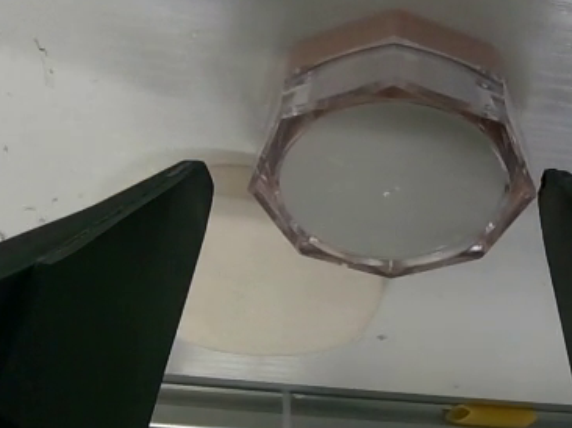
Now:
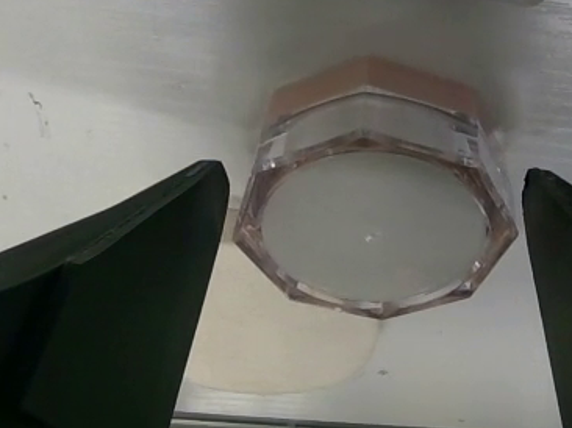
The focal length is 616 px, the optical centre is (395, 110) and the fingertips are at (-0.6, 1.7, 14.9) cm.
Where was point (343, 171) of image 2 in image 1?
[366, 121]
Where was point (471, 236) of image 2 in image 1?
[489, 194]
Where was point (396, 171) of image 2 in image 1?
[420, 123]
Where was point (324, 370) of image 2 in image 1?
[325, 331]
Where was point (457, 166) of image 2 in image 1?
[482, 120]
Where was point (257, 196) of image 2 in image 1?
[277, 145]
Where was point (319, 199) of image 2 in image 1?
[338, 149]
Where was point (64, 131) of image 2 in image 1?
[70, 81]
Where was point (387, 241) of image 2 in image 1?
[404, 196]
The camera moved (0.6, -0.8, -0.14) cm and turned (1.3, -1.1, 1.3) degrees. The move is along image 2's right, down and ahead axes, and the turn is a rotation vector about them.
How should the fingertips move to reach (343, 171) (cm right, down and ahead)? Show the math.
In image 1: (366, 121)
Lens distortion: small
With the camera's turn undone = (366, 121) rotated by (-1.3, 1.1, -1.3) degrees = (378, 135)
Shift in y = 135 − 171 = -36 px
Pixels from centre = 135 − 110 = 25 px
Depth = (focal length × move down − pixels from centre × move ahead) / shift = (616 × (-0.8) − 25 × (-0.14)) / (-36) = (-492.8 − (-3.5)) / (-36) = -489.3 / (-36) = 13.6 cm
Right of the camera = (x − centre x) × depth / focal length = (343 − 395) × 13.6 / 616 = -1.1 cm
Down from the camera = (y − centre y) × depth / focal length = (171 − 110) × 13.6 / 616 = 1.3 cm
Offset = (right, down, depth) − fingertips = (-1.1, 1.3, 13.6) − (-0.6, 1.7, 14.9) = (-0.5, -0.4, -1.3) cm
Between the fingers? maybe
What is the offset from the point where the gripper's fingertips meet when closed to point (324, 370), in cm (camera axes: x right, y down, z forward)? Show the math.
In image 1: (325, 331)
Lens distortion: small
With the camera's turn undone = (325, 331) rotated by (-1.3, 1.1, -1.3) degrees = (342, 348)
Shift in y = 348 − 370 = -22 px
Pixels from centre = 348 − 110 = 238 px
Depth = (focal length × move down − pixels from centre × move ahead) / shift = (616 × (-0.8) − 238 × (-0.14)) / (-22) = (-492.8 − (-33.32)) / (-22) = -459.48 / (-22) = 20.9 cm
Right of the camera = (x − centre x) × depth / focal length = (324 − 395) × 20.9 / 616 = -2.4 cm
Down from the camera = (y − centre y) × depth / focal length = (370 − 110) × 20.9 / 616 = 8.8 cm
Offset = (right, down, depth) − fingertips = (-2.4, 8.8, 20.9) − (-0.6, 1.7, 14.9) = (-1.8, 7.1, 6.0) cm
Between the fingers? no
